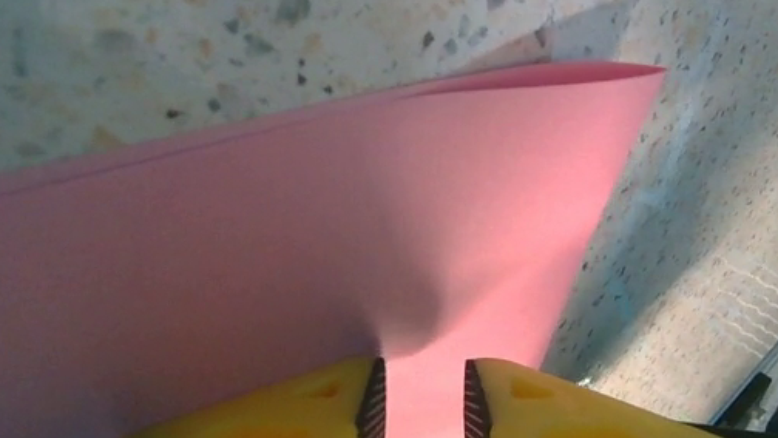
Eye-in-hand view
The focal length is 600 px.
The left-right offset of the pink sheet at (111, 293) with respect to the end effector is 3 centimeters left.
